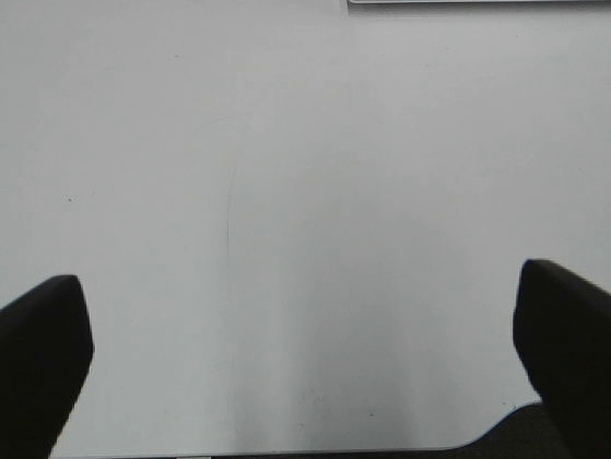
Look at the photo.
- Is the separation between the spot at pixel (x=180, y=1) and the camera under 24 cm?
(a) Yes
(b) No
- (b)
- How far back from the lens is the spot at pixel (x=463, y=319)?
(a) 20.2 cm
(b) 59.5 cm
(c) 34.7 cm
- (c)
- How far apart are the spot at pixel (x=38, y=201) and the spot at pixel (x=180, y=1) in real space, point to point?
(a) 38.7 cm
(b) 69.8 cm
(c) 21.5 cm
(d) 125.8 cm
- (c)
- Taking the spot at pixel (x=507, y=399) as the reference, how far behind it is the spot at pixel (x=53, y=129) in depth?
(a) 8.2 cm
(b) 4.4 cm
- (a)
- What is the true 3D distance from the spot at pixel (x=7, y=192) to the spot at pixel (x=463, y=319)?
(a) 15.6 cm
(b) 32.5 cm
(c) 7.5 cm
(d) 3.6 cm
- (b)
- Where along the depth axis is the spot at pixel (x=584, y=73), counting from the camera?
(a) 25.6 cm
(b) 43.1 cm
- (b)
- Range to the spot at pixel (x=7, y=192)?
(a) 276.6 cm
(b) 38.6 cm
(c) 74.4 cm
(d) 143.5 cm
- (b)
